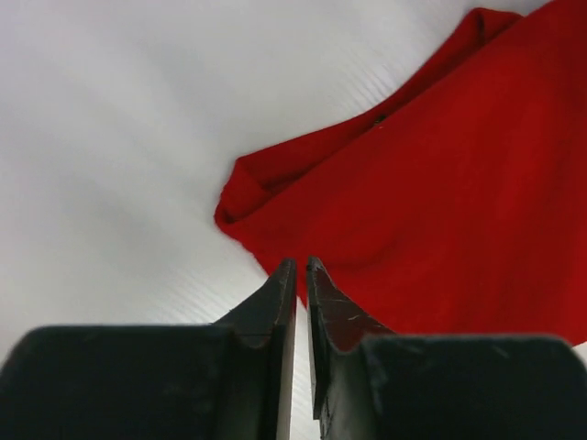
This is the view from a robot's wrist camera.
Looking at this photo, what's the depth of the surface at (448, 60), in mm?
218 millimeters
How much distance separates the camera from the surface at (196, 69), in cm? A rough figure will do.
21 centimeters
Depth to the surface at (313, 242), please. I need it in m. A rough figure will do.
0.22 meters
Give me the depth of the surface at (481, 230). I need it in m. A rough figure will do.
0.24 meters
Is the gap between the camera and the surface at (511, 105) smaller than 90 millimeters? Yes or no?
no
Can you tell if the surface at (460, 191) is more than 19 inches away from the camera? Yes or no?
no
